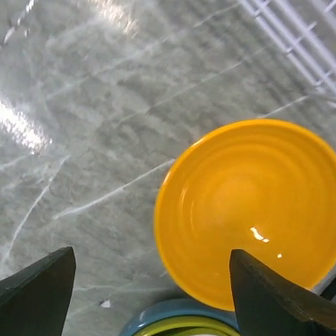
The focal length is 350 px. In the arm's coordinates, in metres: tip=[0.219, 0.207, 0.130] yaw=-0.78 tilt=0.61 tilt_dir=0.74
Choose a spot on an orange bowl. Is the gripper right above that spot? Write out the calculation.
Orange bowl: pixel (254, 211)
Going straight down, the gripper lands at: (150, 214)
Gap right in the image ≈ 0.075 m
Gap up in the image ≈ -0.009 m
Image right, in the arm's axes = (cos(yaw), sin(yaw)) = (cos(-0.78), sin(-0.78)) = (0.711, -0.703)
Image up, in the arm's axes = (-sin(yaw), cos(yaw)) = (0.703, 0.711)
Move = gap right × image right + gap up × image up = 0.075 × (0.711, -0.703) + (-0.009) × (0.703, 0.711) = (0.047, -0.059) m
New position = tip + move = (0.219, 0.207) + (0.047, -0.059) = (0.266, 0.148) m
Length of the move = √(0.047² + (-0.059)²) = 0.075 m
Lined up (within 0.02 m)? 0.075 ≥ 0.02, so no
